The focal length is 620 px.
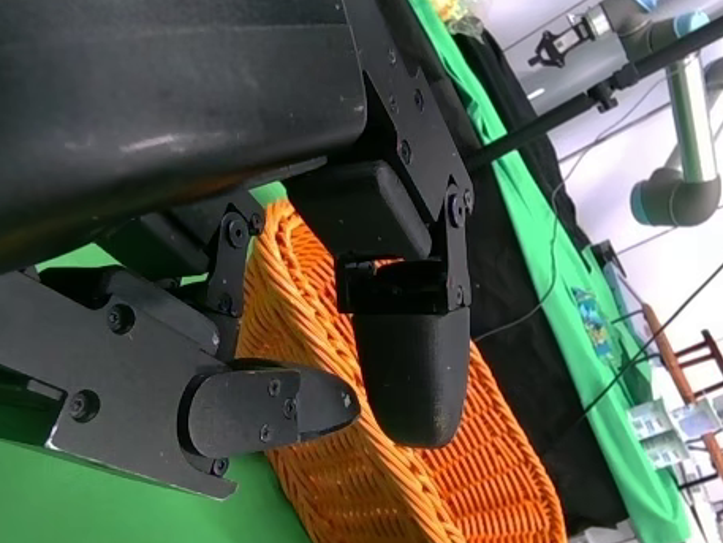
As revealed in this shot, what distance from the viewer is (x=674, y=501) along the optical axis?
93.6 centimetres

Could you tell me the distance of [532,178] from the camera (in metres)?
1.11

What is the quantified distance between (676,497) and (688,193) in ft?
2.42

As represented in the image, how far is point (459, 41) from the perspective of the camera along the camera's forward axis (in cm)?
110.4

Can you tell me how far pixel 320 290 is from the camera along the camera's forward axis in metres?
0.44

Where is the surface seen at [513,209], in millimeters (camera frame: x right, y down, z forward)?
(222, -89, 911)

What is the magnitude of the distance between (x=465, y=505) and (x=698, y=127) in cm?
116.0

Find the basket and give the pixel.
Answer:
[464,518]

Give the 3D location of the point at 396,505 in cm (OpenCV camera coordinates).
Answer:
(1.6, 11.0, 28.6)

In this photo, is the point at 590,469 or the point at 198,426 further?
the point at 590,469

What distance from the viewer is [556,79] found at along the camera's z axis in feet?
5.16

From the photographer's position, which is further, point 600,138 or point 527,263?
point 600,138

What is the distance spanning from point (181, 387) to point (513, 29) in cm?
182.9

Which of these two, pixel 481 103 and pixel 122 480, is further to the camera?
pixel 481 103

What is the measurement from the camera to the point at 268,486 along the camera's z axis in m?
0.33

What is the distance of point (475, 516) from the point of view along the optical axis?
444 millimetres

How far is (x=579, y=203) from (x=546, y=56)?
0.65 m

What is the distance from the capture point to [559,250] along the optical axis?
105.8 centimetres
